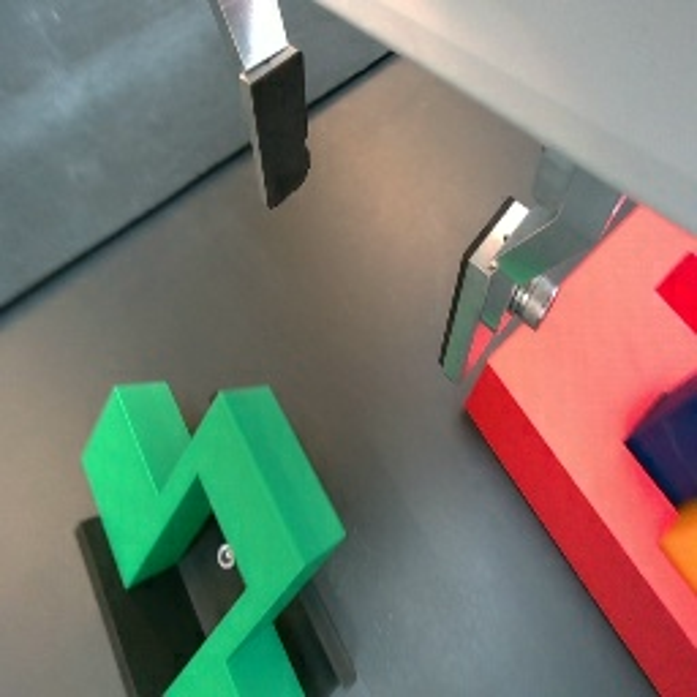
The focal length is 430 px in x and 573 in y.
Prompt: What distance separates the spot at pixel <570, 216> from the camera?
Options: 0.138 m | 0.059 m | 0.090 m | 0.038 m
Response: 0.090 m

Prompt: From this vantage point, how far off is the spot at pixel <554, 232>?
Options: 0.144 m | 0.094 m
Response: 0.094 m

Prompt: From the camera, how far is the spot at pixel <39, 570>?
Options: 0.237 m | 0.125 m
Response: 0.237 m

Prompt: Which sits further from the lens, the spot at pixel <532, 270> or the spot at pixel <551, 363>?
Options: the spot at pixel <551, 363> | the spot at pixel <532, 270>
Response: the spot at pixel <551, 363>

